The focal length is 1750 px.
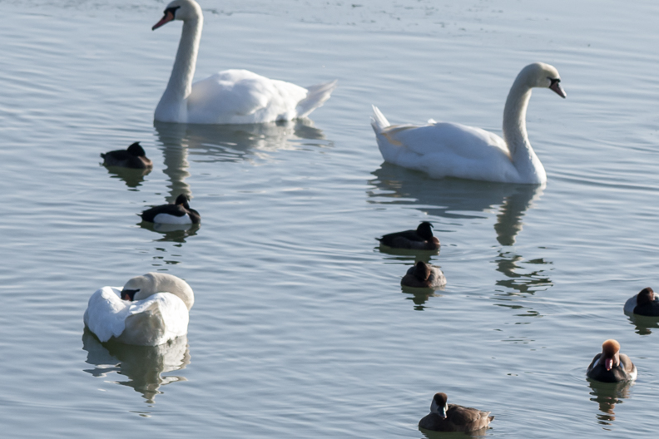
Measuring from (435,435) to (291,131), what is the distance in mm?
10945

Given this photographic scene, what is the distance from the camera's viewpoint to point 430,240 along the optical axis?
18.4m

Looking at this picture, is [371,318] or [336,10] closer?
[371,318]

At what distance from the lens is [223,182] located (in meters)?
21.3

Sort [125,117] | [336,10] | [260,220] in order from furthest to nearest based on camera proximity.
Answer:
[336,10]
[125,117]
[260,220]

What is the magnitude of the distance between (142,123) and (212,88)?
3.61 ft

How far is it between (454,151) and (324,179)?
1.73 meters

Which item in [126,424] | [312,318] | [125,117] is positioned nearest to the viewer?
[126,424]

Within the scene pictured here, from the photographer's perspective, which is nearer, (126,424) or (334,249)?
(126,424)

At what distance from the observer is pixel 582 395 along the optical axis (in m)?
14.5

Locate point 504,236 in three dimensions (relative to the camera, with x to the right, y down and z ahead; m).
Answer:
(1.98, 0.19, 19.66)

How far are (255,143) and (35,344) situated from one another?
8643 millimetres

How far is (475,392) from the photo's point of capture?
14.5 m

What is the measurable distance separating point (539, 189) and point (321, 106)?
15.5 feet

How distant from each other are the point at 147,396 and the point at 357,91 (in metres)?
11.3

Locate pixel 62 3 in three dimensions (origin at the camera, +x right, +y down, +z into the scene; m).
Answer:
(-4.16, -3.36, 27.60)

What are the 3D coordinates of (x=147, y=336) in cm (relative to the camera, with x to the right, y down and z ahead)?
(-158, 102, 1523)

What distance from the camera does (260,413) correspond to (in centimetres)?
1376

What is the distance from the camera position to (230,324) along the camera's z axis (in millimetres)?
15977

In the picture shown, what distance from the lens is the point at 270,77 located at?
83.5 ft

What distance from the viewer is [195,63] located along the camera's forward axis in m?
24.3

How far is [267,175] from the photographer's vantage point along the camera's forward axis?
70.6 ft
